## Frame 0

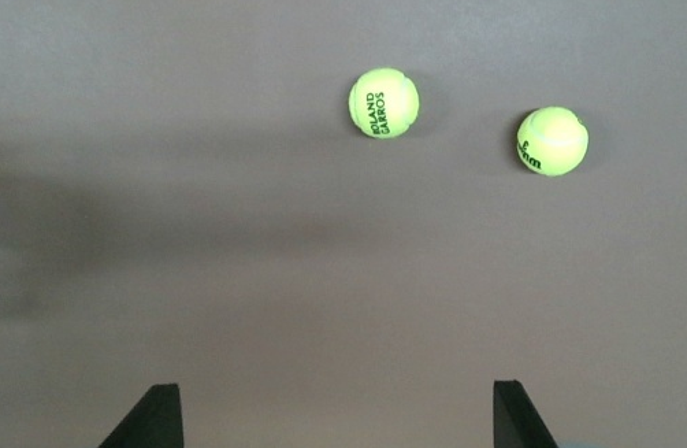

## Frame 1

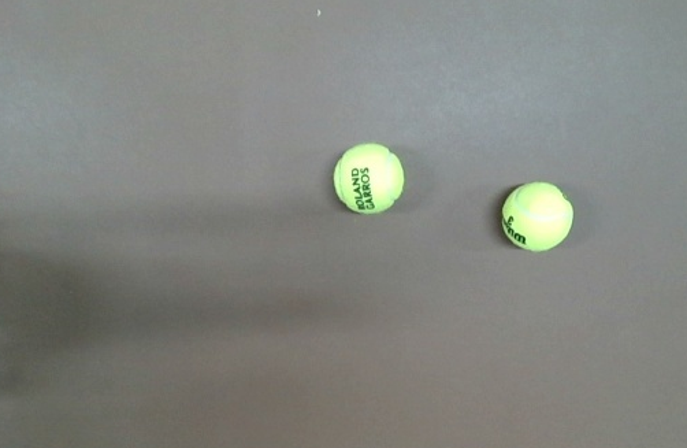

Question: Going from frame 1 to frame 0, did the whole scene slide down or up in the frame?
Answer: up

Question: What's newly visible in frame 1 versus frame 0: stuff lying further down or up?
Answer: up

